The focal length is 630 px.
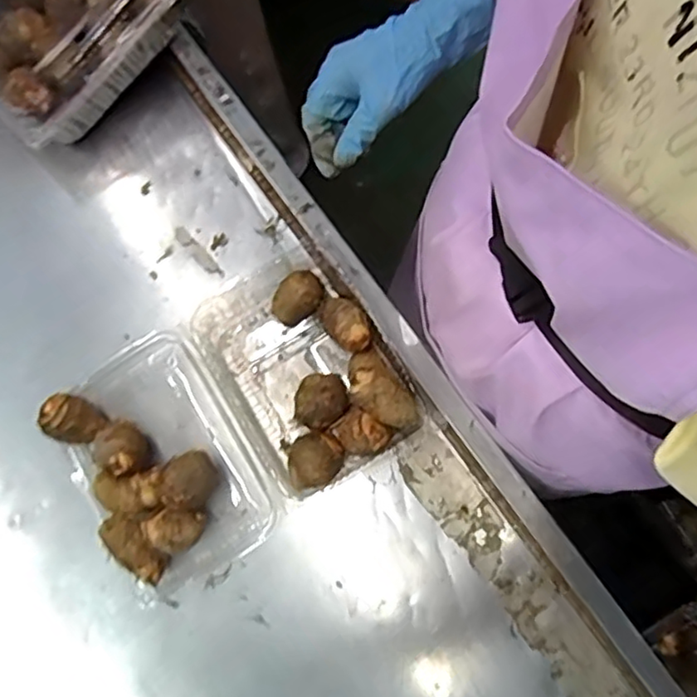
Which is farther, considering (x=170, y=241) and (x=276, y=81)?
(x=276, y=81)

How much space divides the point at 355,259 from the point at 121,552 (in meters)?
0.275

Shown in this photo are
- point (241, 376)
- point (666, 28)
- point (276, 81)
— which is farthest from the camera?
point (276, 81)

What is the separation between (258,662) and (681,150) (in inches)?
17.12

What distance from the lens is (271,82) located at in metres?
1.013

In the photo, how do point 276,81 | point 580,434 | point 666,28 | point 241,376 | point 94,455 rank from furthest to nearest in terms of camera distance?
point 276,81 > point 241,376 > point 94,455 > point 580,434 > point 666,28

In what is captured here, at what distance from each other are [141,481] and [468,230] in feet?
0.946

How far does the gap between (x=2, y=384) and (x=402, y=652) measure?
1.221ft

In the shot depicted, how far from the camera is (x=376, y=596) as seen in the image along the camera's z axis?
0.476m

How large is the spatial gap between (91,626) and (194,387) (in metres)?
0.192

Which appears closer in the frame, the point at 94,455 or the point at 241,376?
the point at 94,455

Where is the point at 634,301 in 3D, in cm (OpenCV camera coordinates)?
(11.0, -1.8, 24.1)

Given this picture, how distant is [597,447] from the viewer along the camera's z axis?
394mm

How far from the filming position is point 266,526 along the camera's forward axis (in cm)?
44.7

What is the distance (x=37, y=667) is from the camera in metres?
0.462

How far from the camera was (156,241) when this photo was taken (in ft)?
1.722

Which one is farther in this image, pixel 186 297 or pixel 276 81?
pixel 276 81

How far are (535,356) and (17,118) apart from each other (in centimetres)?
41.8

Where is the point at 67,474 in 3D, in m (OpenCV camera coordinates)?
(-0.217, 0.097, 0.483)

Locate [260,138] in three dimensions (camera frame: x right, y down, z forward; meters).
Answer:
(-0.073, -0.173, 0.515)

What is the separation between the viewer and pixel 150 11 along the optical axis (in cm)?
47.5

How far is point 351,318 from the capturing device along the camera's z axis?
0.476 meters

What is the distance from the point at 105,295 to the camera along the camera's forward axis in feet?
1.704
